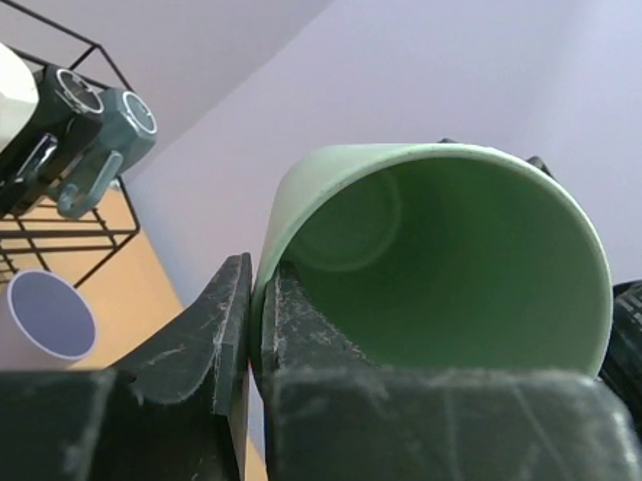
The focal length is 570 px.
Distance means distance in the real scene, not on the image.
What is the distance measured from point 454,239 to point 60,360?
1.167ft

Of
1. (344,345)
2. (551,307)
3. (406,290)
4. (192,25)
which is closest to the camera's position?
(344,345)

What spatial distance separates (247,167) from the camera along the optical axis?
0.950 metres

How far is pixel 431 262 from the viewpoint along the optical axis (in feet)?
0.642

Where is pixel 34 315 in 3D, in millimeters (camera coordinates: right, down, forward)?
(-250, 65, 480)

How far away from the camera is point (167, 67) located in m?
0.851

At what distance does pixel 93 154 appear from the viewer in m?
0.491

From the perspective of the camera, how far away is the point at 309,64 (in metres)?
0.939

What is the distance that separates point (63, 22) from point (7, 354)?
466 mm

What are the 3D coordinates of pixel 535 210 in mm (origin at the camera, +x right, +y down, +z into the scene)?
(54, -8, 145)

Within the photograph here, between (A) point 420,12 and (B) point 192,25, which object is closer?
(B) point 192,25

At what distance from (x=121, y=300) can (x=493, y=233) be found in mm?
699

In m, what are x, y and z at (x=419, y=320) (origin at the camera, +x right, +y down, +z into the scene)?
(0.031, 0.026, 0.186)

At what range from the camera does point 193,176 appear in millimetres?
985

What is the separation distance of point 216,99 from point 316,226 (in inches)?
32.25

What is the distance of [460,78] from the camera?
847 millimetres

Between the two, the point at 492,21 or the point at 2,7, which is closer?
the point at 2,7

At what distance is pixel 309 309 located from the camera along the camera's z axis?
0.107 meters

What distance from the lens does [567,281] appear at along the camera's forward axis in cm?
14.3

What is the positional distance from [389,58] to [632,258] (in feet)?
1.469

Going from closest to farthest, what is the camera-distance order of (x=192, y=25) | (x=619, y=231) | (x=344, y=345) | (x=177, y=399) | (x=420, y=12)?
1. (x=177, y=399)
2. (x=344, y=345)
3. (x=619, y=231)
4. (x=192, y=25)
5. (x=420, y=12)

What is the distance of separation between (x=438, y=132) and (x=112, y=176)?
20.02 inches

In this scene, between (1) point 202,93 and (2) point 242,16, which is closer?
(2) point 242,16
